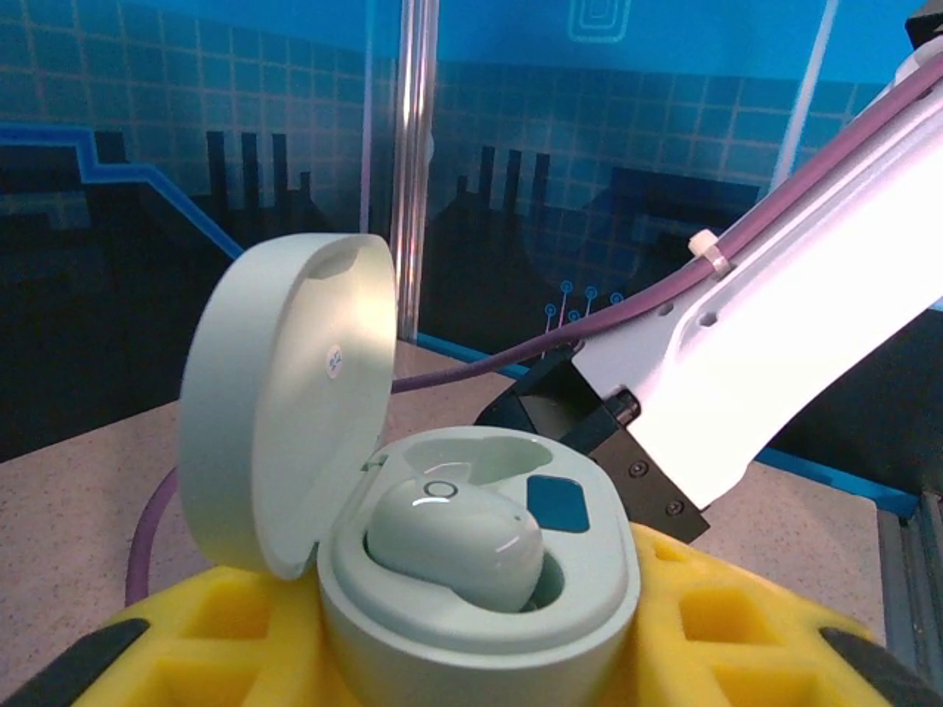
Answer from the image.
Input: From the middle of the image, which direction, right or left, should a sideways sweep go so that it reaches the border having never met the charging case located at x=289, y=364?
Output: right
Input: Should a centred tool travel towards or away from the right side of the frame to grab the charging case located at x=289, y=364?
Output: away from
